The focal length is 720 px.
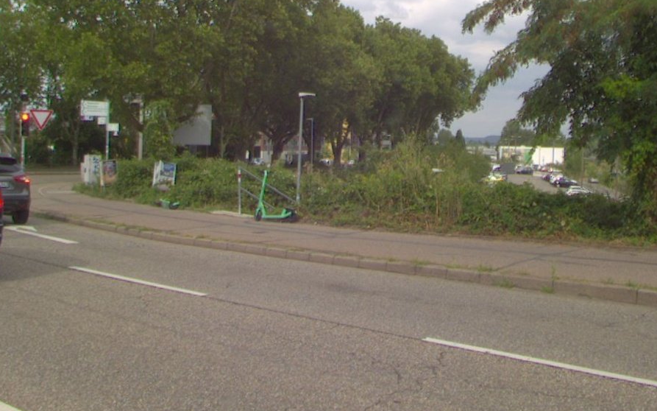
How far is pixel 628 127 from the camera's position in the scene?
12.1 m

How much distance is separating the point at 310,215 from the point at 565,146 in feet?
18.9

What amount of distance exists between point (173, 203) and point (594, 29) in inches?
513

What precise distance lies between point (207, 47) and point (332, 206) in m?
28.8

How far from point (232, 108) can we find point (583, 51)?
4586 cm

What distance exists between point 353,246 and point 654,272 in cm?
471

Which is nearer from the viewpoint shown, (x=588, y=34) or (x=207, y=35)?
(x=588, y=34)

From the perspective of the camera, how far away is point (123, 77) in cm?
4306

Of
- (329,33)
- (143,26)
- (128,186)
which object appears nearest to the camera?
(128,186)

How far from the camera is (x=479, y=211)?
1441 centimetres

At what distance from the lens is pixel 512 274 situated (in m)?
9.45

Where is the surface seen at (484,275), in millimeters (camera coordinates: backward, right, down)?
(-9567, 2047, 874)

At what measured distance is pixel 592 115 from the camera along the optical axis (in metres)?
12.7

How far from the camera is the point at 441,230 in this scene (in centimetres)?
1402

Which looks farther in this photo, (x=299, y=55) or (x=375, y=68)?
(x=375, y=68)

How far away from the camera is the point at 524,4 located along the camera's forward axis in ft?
43.9

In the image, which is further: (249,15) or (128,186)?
(249,15)

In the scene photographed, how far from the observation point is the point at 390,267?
10566 mm

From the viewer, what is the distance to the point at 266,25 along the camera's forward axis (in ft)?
155

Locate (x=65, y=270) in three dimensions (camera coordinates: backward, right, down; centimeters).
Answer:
(-987, -355, 83)

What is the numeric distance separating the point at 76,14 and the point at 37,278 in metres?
43.0

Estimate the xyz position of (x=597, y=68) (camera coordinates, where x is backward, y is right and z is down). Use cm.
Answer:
(-1249, 473, -231)

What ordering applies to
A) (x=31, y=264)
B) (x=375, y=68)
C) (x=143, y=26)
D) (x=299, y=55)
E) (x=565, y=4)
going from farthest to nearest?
(x=375, y=68)
(x=299, y=55)
(x=143, y=26)
(x=565, y=4)
(x=31, y=264)
